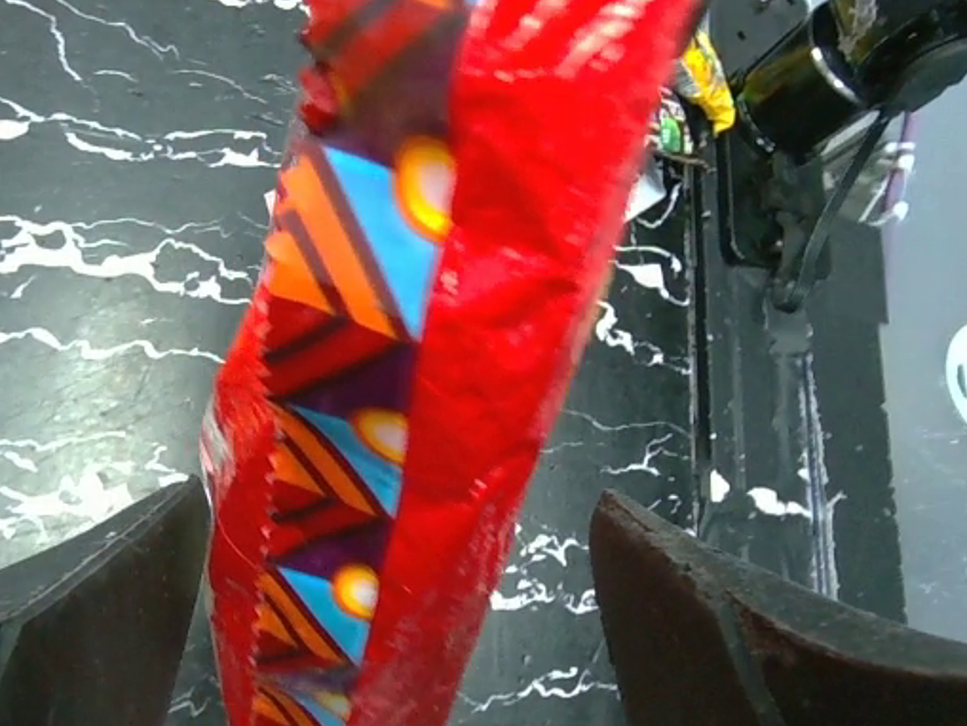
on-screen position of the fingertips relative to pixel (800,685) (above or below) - above
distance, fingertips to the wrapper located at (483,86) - 11 centimeters
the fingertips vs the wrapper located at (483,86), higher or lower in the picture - lower
